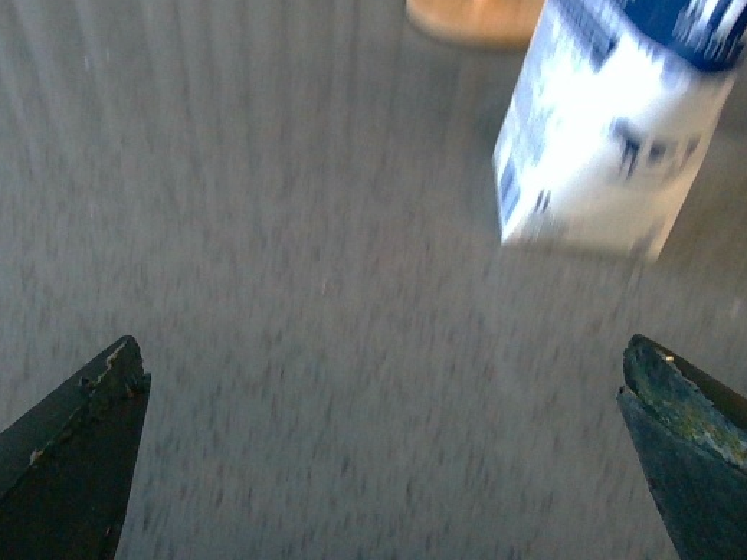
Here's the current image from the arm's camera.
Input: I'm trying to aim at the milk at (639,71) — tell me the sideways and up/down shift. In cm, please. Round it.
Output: Right 10 centimetres, up 2 centimetres.
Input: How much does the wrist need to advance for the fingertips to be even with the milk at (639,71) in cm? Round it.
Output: 12 centimetres.
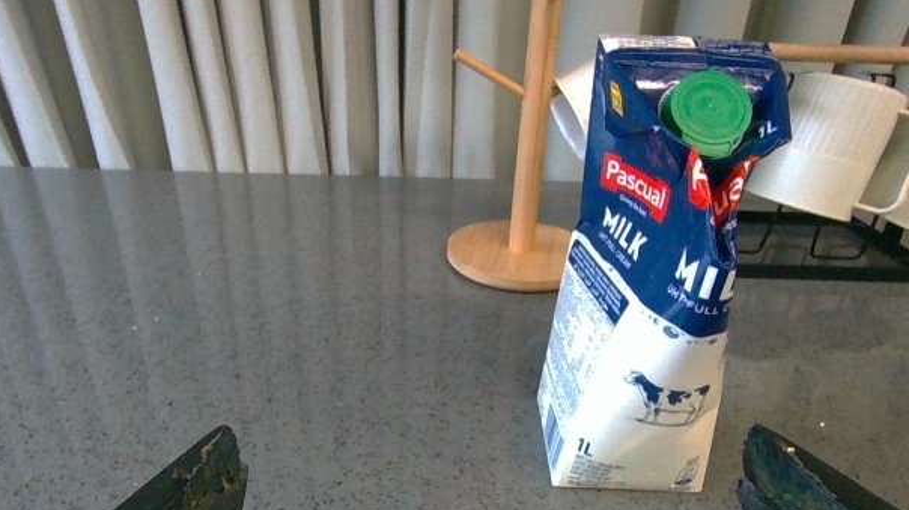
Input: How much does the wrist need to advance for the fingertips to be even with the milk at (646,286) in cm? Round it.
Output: 13 centimetres.
